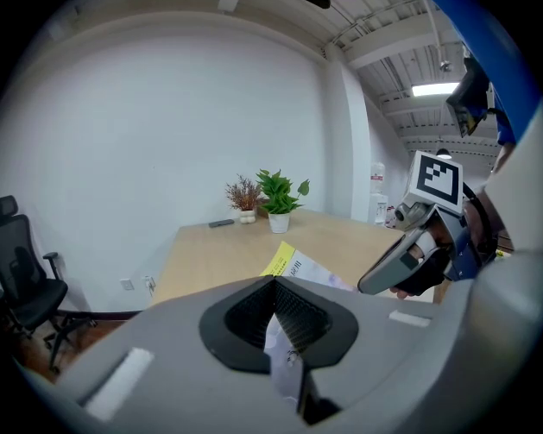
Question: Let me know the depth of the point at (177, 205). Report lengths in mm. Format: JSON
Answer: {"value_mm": 728}

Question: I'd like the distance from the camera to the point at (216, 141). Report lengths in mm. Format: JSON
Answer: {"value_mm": 764}

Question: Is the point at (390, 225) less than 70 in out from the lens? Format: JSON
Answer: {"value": false}

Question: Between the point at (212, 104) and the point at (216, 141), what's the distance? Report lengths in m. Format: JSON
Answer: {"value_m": 0.281}

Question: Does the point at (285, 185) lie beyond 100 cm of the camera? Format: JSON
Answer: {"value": false}

